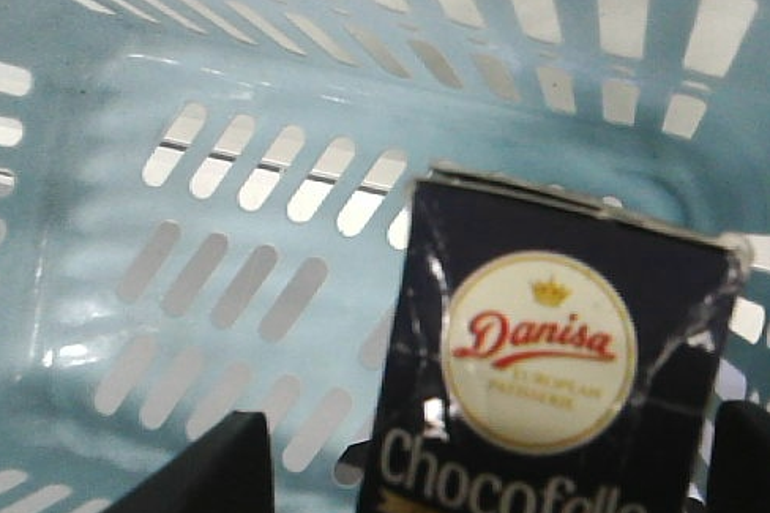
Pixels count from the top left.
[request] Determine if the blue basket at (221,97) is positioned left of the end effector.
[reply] yes
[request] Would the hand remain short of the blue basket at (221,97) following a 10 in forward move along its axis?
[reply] no
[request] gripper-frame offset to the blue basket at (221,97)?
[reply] 3.4 in left; 1.3 in up; 6.3 in forward
